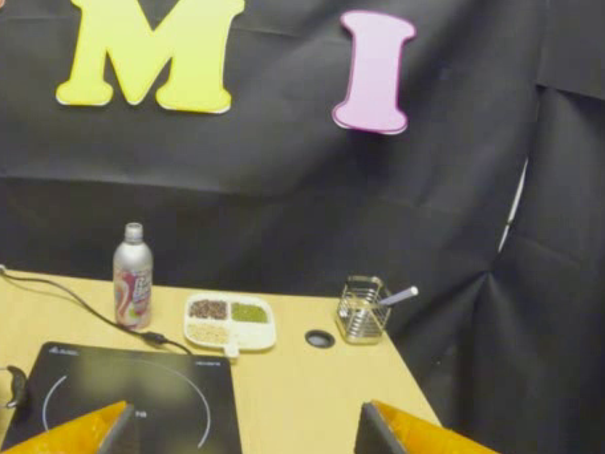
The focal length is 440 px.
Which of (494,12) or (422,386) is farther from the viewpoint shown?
(422,386)

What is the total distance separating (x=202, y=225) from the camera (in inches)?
35.58

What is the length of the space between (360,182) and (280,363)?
18.62 inches

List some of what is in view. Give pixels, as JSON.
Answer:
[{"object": "cooktop", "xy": [135, 452]}]

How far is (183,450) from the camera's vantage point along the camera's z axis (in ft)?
1.303

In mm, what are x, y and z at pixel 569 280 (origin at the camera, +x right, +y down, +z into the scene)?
(590, 121, 802)

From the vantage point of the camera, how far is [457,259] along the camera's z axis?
40.37 inches

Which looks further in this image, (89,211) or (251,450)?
(89,211)

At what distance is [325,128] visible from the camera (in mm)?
878

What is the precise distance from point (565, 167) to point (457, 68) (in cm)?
34.9

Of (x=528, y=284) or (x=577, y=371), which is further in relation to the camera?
(x=528, y=284)

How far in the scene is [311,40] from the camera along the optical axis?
0.819 metres

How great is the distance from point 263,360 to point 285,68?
63.4cm

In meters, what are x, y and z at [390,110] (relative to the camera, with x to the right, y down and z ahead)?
(0.192, -0.279, 0.874)

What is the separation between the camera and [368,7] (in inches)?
32.02

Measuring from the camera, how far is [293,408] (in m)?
0.557

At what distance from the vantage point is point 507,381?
0.911m

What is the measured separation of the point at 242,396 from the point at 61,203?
1.982 ft
